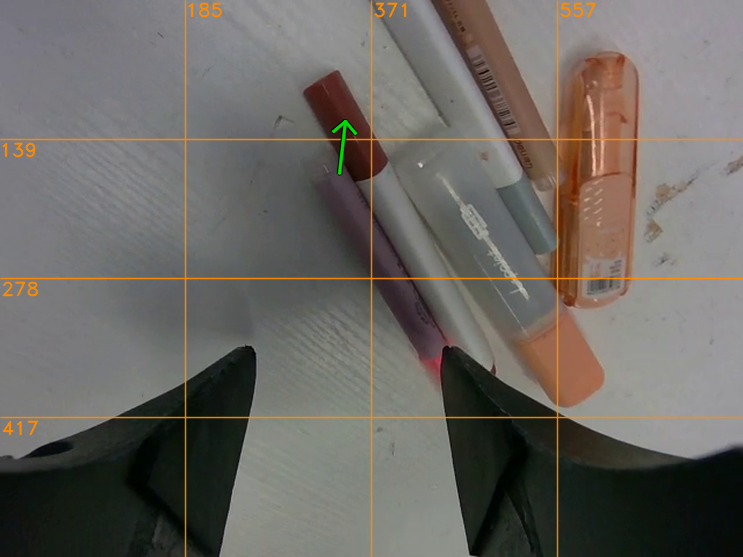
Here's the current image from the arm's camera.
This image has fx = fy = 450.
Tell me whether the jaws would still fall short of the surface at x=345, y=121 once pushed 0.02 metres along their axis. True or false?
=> true
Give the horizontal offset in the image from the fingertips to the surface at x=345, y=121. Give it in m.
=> 0.001 left
